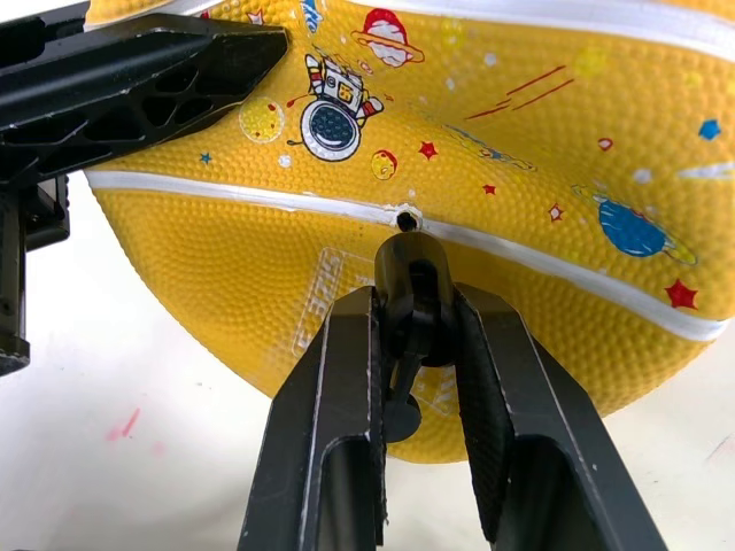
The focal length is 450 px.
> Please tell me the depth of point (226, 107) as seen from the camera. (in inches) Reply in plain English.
From the lens, point (226, 107) is about 4.6 inches away.
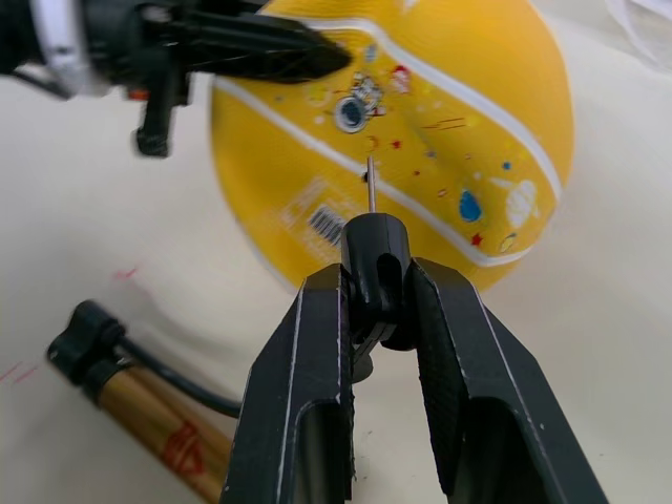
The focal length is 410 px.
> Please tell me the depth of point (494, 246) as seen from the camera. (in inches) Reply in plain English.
From the lens, point (494, 246) is about 6.9 inches away.
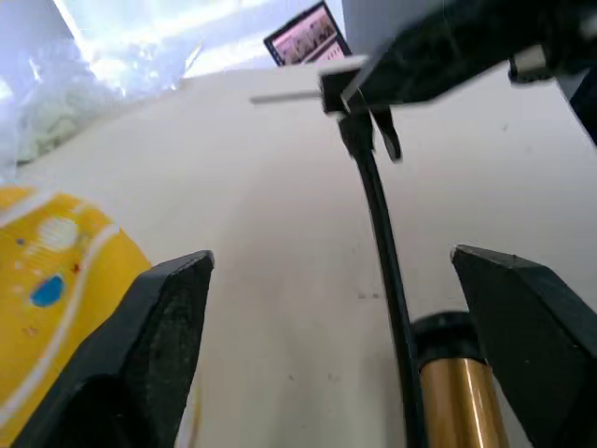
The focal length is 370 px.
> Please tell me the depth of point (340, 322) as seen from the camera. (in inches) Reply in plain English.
From the lens, point (340, 322) is about 8.1 inches away.
